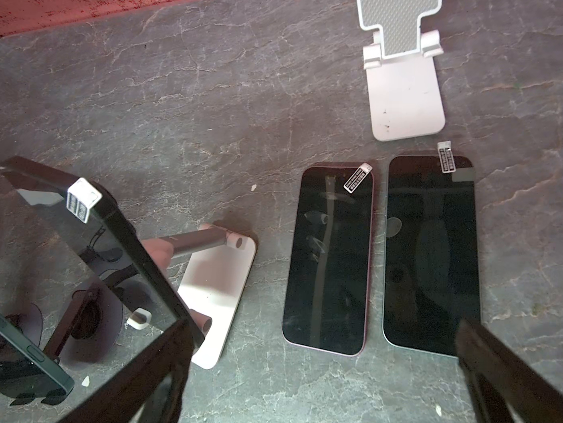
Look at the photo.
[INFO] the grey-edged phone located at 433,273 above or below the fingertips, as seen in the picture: above
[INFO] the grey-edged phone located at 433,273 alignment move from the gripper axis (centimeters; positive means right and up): [+8.9, -6.8]
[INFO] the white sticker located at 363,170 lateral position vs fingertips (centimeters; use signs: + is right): +3.9
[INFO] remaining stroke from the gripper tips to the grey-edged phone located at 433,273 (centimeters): 10.1
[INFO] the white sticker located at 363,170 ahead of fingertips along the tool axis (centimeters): 16.8
